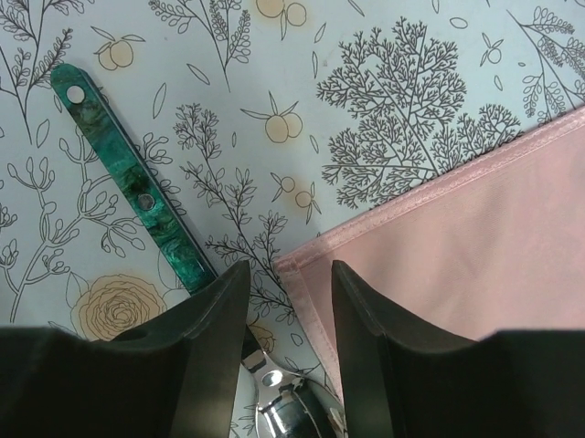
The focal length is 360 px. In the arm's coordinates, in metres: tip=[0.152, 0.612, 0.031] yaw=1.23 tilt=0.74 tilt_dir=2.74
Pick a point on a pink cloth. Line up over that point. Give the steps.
Pink cloth: at (478, 250)
Spot straight below the gripper: (289, 265)
Offset right in the picture ≈ 0.084 m
Offset up in the picture ≈ 0.005 m
Picture right, in the arm's axes = (cos(yaw), sin(yaw)) = (cos(1.23), sin(1.23)) = (0.334, 0.942)
Picture up, in the arm's axes = (-sin(yaw), cos(yaw)) = (-0.942, 0.334)
Move = offset right * picture right + offset up * picture up = 0.084 * (0.334, 0.942) + 0.005 * (-0.942, 0.334) = (0.023, 0.081) m
New position = tip + move = (0.152, 0.612) + (0.023, 0.081) = (0.175, 0.693) m
Length of the move = sqrt(0.023^2 + 0.081^2) = 0.084 m
Lined up already (within 0.02 m)? 0.084 >= 0.02, so no
